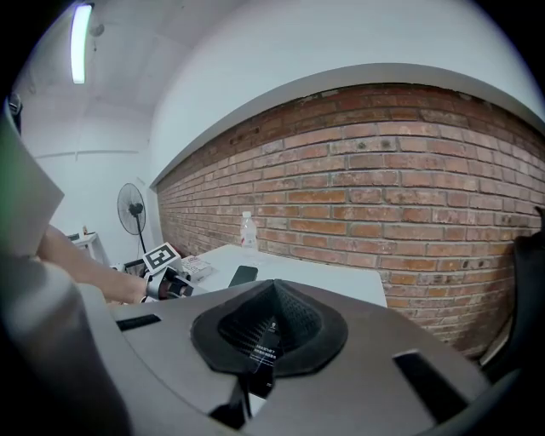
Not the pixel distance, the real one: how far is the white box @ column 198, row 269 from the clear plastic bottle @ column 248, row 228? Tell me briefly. Somewhere around 9.7 inches.
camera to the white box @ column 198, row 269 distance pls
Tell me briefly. 16.7 inches, roughly.
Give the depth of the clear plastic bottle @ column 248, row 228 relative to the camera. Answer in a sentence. I'd say 18.9 inches.
